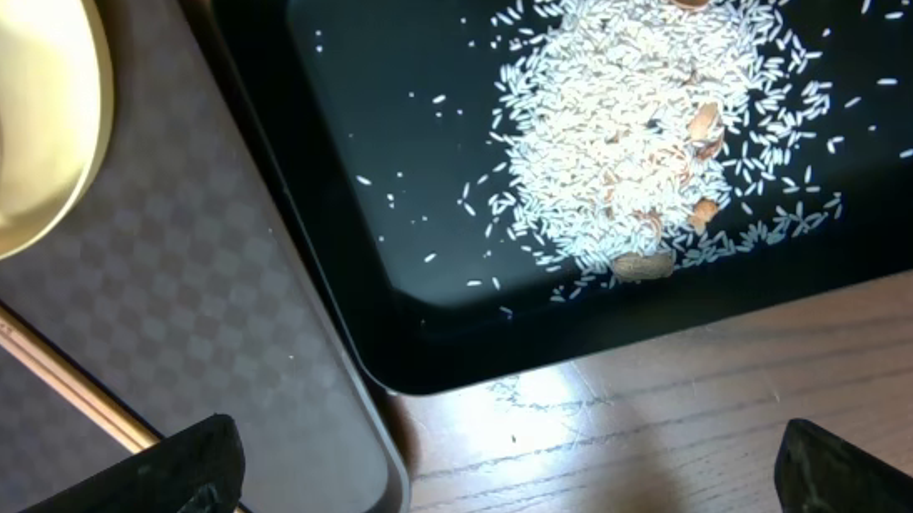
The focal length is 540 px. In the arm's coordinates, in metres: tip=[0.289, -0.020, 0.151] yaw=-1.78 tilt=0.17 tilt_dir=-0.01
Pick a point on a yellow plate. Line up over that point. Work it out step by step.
Yellow plate: pixel (42, 59)
Spot straight below the gripper: (515, 249)
Gap right in the picture ≈ -0.205 m
Gap up in the picture ≈ 0.083 m
Picture right, in the arm's axes = (cos(yaw), sin(yaw)) = (cos(-1.78), sin(-1.78)) = (-0.208, -0.978)
Picture up, in the arm's axes = (-sin(yaw), cos(yaw)) = (0.978, -0.208)
Move = gap right × picture right + gap up × picture up = -0.205 × (-0.208, -0.978) + 0.083 × (0.978, -0.208) = (0.124, 0.183) m
Target = tip + move = (0.289, -0.020) + (0.124, 0.183) = (0.413, 0.163) m
Distance to move = √(0.124² + 0.183²) = 0.221 m
Lined up before the move (within 0.02 m)? 0.221 ≥ 0.02, so no
